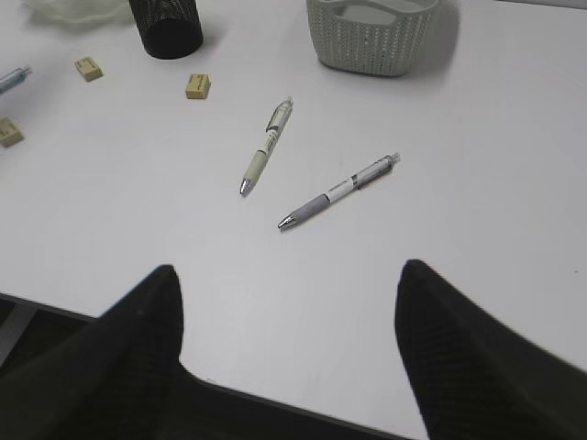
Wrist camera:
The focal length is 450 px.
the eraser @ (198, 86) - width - 26 mm.
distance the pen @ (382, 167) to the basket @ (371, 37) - 149 mm.
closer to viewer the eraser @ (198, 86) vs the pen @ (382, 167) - The pen.
